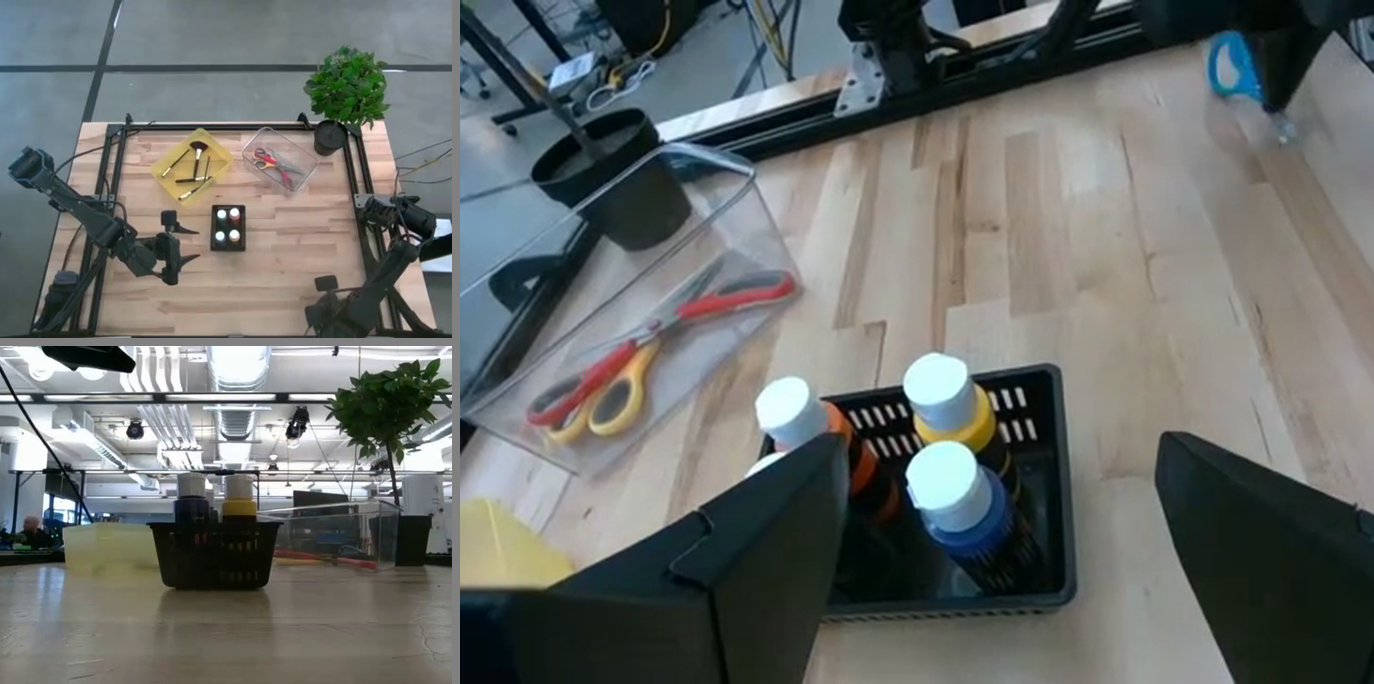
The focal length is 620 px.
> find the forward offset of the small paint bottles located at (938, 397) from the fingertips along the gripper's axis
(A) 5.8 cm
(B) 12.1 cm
(B) 12.1 cm
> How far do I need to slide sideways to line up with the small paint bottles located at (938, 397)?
left: 1.5 cm
